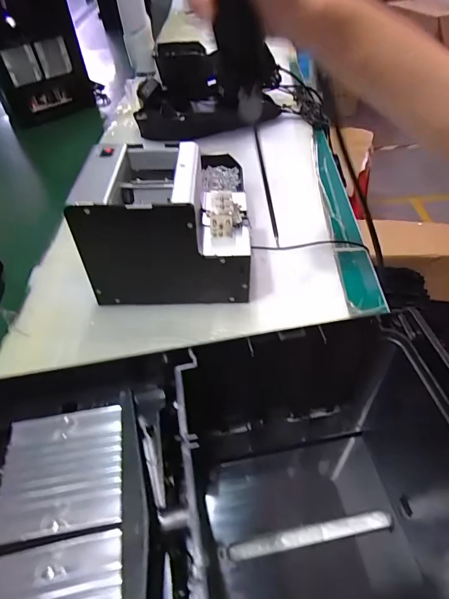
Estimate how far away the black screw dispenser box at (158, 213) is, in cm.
45.6
